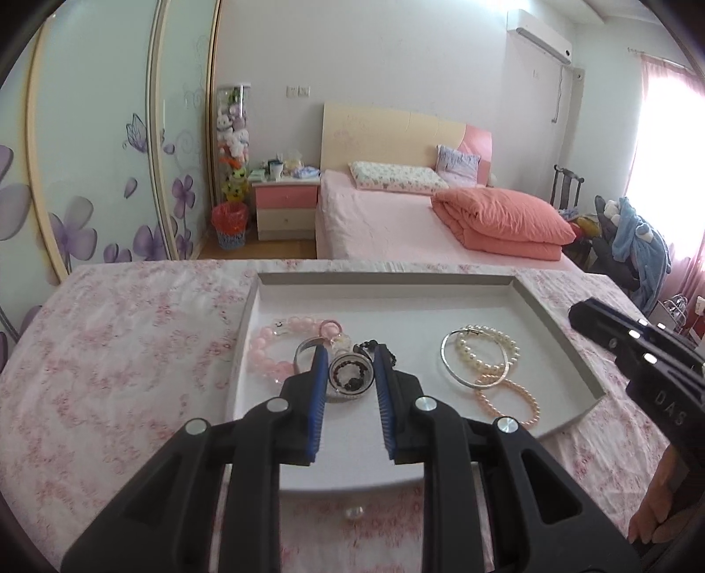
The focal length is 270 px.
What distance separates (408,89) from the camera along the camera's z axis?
5.508 ft

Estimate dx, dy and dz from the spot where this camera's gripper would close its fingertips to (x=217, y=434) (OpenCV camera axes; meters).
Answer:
(-0.039, 0.008, -0.067)

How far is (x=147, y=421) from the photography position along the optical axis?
0.149 metres

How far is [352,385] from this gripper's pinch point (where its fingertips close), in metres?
0.079

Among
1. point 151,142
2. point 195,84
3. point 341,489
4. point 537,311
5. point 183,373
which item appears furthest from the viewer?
point 195,84

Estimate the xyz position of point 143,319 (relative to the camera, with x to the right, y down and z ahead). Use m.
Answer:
(-0.231, 0.035, 0.235)

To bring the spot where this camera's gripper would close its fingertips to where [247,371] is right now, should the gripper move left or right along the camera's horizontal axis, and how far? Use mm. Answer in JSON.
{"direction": "left", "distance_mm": 85}

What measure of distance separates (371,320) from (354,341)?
0.035 meters

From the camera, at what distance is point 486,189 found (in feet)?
4.064

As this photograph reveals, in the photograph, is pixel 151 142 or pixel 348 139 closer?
pixel 151 142

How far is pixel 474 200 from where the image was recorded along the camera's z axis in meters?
1.100

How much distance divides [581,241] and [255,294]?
8.022ft

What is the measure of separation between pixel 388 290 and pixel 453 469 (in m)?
0.252

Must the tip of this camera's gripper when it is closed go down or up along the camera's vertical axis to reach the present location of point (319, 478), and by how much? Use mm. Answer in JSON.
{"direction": "down", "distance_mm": 89}

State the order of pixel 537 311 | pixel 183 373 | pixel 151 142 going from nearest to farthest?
pixel 183 373 → pixel 537 311 → pixel 151 142

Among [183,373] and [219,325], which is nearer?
[183,373]

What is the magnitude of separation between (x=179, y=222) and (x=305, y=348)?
1.578m

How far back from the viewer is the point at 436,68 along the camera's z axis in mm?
1573

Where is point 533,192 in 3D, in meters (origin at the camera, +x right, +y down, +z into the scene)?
(1.997, -1.039, 2.341)

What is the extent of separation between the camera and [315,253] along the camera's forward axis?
71.28 inches

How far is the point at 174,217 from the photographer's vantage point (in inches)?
51.02

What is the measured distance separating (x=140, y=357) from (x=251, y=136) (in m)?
2.039

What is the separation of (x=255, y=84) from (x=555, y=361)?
223.7 centimetres

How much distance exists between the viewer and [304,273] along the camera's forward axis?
0.277 meters

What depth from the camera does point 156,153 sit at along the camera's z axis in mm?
959

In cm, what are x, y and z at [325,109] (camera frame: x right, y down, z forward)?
(-18.7, -129.8, 166.7)
